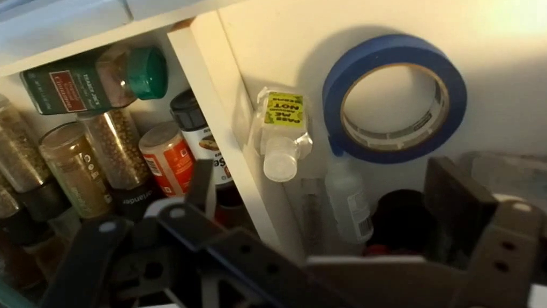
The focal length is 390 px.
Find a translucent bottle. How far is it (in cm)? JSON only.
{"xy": [279, 129], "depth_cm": 28.0}
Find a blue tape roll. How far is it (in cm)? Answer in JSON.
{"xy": [391, 50], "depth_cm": 28.2}
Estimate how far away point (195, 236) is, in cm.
10.3
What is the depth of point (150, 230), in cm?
11.4
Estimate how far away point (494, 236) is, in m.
0.095
